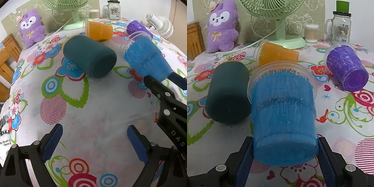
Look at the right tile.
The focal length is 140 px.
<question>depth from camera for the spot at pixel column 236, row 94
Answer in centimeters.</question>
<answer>I'd estimate 16.7 centimeters.</answer>
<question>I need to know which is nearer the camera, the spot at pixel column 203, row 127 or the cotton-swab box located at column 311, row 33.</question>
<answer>The spot at pixel column 203, row 127 is closest.</answer>
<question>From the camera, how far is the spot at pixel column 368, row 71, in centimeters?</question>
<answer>It's 31.4 centimeters away.</answer>
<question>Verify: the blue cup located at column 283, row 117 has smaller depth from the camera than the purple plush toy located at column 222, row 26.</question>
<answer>yes</answer>
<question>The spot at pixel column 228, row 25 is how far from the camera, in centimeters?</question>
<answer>Approximately 48.0 centimeters.</answer>
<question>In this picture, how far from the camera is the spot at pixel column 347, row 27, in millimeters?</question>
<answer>456 millimeters or so.</answer>
